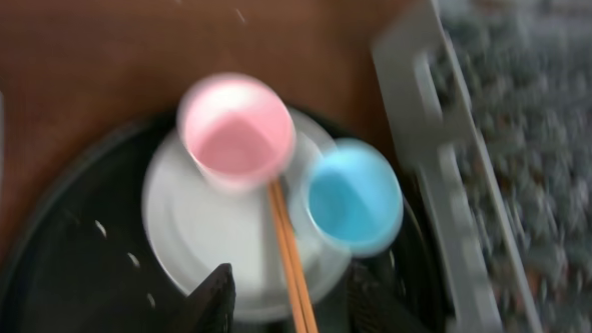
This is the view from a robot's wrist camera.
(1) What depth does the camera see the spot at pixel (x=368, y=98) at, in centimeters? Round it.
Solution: 38 cm.
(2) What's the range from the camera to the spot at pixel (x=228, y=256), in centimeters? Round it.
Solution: Around 28 cm.
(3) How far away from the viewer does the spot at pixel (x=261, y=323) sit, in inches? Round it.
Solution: 11 in.
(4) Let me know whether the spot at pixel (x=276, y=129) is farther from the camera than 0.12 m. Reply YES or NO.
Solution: YES.
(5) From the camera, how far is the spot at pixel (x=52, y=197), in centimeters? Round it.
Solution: I'd say 25 cm.
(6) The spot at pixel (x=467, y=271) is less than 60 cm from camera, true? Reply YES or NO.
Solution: YES.
